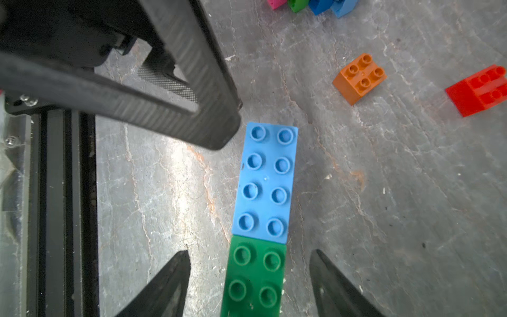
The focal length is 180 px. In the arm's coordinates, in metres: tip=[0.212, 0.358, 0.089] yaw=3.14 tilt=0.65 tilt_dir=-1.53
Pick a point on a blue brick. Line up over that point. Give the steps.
Blue brick: pixel (264, 181)
Where the gripper would land: (249, 258)
Error right in the image ≈ 0.009 m
Error up in the image ≈ 0.039 m
Image right, in the arm's axes = (cos(yaw), sin(yaw)) = (cos(3.14), sin(3.14)) = (-1.000, 0.002)
Image up, in the arm's axes = (-sin(yaw), cos(yaw)) = (-0.002, -1.000)
Move = error right * image right + error up * image up = 0.009 * (-1.000, 0.002) + 0.039 * (-0.002, -1.000) = (-0.009, -0.039) m
Goal = tip + move = (0.212, 0.358) + (-0.009, -0.039) = (0.203, 0.319) m
Distance to move = sqrt((-0.009)^2 + (-0.039)^2) = 0.040 m
Already lined up (within 0.02 m)? 0.040 >= 0.02, so no
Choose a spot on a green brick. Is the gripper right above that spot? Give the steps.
Green brick: pixel (253, 277)
Where the gripper would land: (249, 258)
Error right in the image ≈ 0.003 m
Error up in the image ≈ -0.009 m
Image right, in the arm's axes = (cos(yaw), sin(yaw)) = (cos(3.14), sin(3.14)) = (-1.000, 0.002)
Image up, in the arm's axes = (-sin(yaw), cos(yaw)) = (-0.002, -1.000)
Move = error right * image right + error up * image up = 0.003 * (-1.000, 0.002) + (-0.009) * (-0.002, -1.000) = (-0.003, 0.009) m
Goal = tip + move = (0.212, 0.358) + (-0.003, 0.009) = (0.209, 0.367) m
Distance to move = sqrt((-0.003)^2 + 0.009^2) = 0.009 m
Lined up (within 0.02 m)? 0.009 < 0.02, so yes
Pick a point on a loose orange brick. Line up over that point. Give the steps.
Loose orange brick: pixel (359, 78)
Where the gripper would land: (249, 258)
Error right in the image ≈ 0.104 m
Error up in the image ≈ 0.135 m
Image right, in the arm's axes = (cos(yaw), sin(yaw)) = (cos(3.14), sin(3.14)) = (-1.000, 0.002)
Image up, in the arm's axes = (-sin(yaw), cos(yaw)) = (-0.002, -1.000)
Move = error right * image right + error up * image up = 0.104 * (-1.000, 0.002) + 0.135 * (-0.002, -1.000) = (-0.104, -0.135) m
Goal = tip + move = (0.212, 0.358) + (-0.104, -0.135) = (0.108, 0.223) m
Distance to move = sqrt((-0.104)^2 + (-0.135)^2) = 0.170 m
Already lined up (within 0.02 m)? 0.170 >= 0.02, so no
